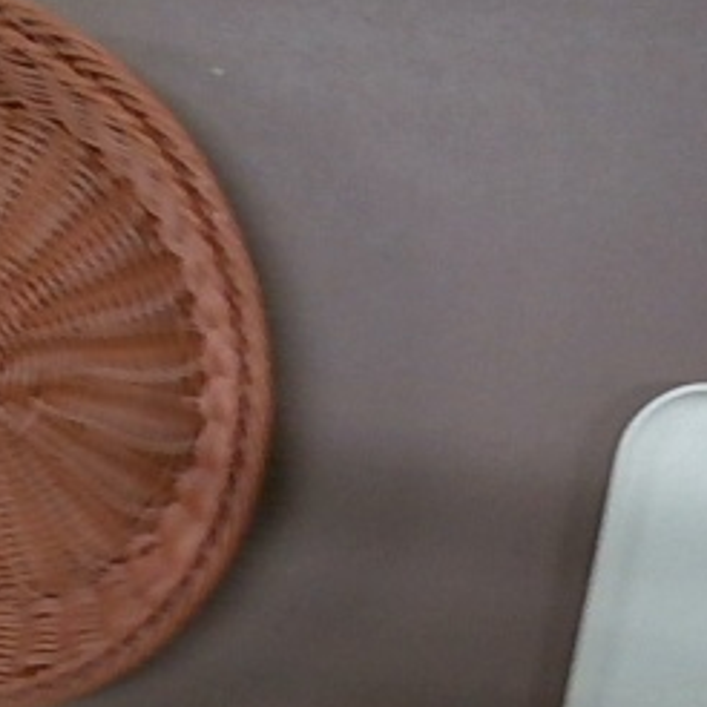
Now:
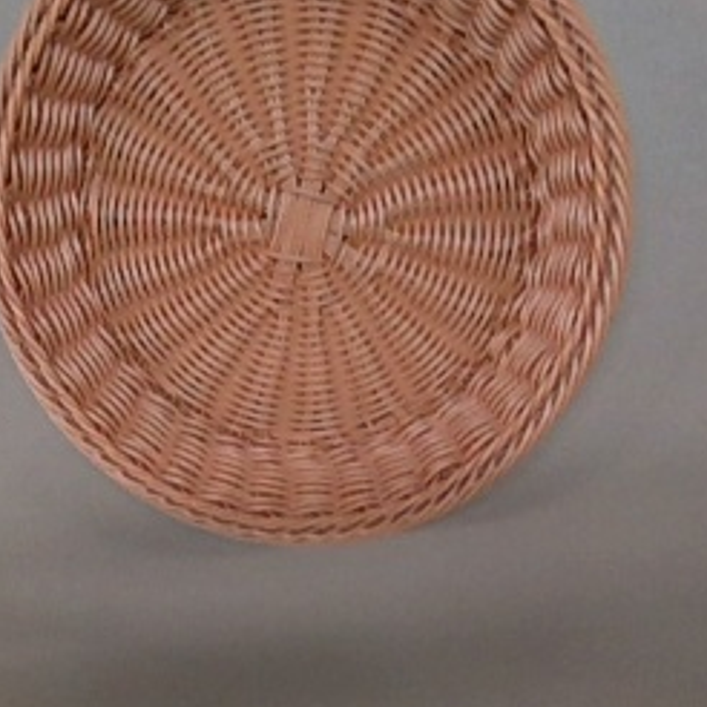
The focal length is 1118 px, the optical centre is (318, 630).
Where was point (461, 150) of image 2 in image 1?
[127, 340]
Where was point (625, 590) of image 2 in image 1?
out of view
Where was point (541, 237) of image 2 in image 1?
[197, 452]
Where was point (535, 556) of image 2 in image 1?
out of view
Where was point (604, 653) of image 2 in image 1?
out of view
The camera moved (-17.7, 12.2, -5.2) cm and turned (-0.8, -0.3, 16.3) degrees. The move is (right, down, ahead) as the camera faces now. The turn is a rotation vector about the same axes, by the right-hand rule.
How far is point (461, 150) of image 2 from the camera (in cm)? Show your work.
In image 1: (127, 340)
Lens distortion: small
With the camera's turn undone = (127, 340) rotated by (0.8, 0.3, -16.3) degrees = (56, 389)
Disparity in x = 56 - 461 = -405 px
Pixels from centre = 56 - 318 = -262 px
Depth = (focal length * move right - pixels from centre * move ahead) / disparity = (1118 * (-17.7) - (-262) * (-5.2)) / (-405) = (-19788.6 - 1362.4) / (-405) = -21151 / (-405) = 52.2 cm
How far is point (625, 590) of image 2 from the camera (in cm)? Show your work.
In image 1: out of view, so can't triangulate
Depth by eye: about 61.3 cm
